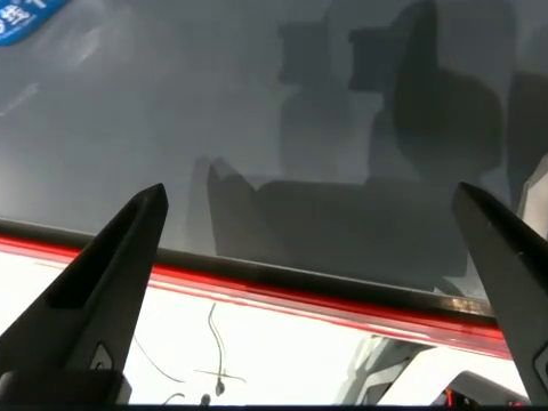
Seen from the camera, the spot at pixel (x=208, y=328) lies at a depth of 112.2 cm.
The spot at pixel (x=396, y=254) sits 14.1 cm from the camera.
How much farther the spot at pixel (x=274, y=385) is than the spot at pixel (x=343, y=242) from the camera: 95.9 cm.
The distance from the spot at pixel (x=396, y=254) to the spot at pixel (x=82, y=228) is 13.9 cm.
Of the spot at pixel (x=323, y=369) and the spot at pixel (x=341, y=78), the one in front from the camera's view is the spot at pixel (x=341, y=78).
